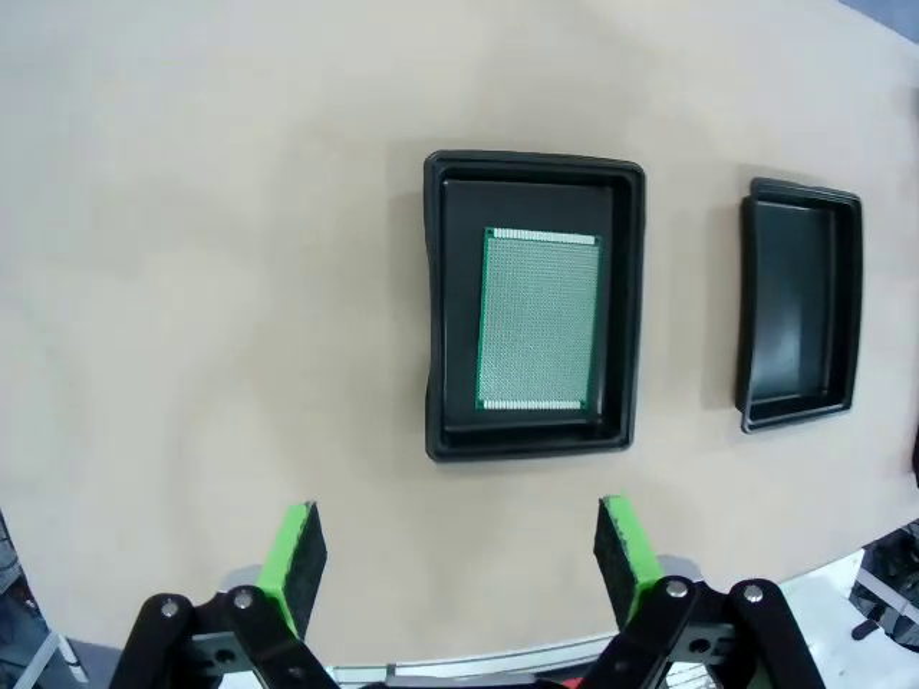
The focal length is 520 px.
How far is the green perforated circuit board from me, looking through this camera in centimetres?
34.0
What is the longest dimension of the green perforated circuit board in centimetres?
12.1
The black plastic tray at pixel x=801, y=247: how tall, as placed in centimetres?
3.0
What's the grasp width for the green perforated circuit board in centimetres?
7.8
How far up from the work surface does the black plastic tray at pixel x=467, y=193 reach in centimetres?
3.1
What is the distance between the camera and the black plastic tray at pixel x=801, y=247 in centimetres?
36.2
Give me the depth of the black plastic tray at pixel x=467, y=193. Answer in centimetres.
31.9
